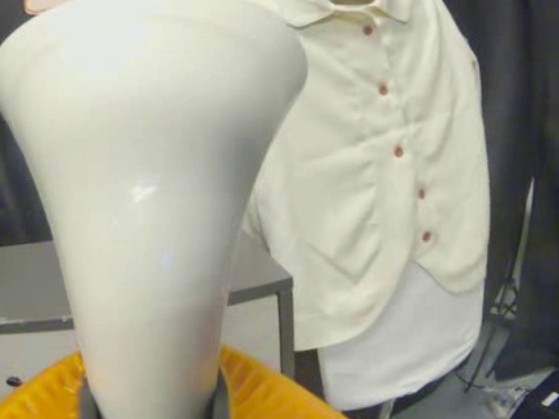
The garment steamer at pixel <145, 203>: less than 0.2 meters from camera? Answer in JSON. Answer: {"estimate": true}
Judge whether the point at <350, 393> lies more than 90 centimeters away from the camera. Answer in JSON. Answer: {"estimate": false}
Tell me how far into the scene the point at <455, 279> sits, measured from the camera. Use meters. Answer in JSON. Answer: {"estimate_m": 0.640}
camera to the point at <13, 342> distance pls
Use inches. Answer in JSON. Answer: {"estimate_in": 12.6}
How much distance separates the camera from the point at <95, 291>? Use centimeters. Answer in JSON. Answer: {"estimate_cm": 9.4}
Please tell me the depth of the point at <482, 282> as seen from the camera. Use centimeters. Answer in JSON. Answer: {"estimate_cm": 66.1}
